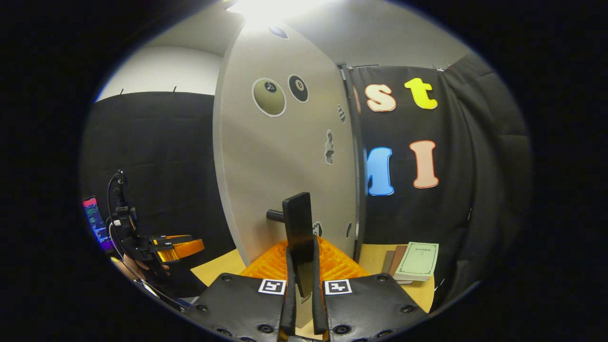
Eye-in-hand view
From this vantage point, how far off is the spot at 372,212? (in inches) Round it.
Approximately 33 in.
Out of the spot at 246,64 and the spot at 204,114, which is closer in?
The spot at 246,64 is the nearer one.
Give me the range from the camera to the spot at 223,70. (in inches) Round it.
3 in or so.
Range to the spot at 380,219? (in inches) Round it.
32 in.
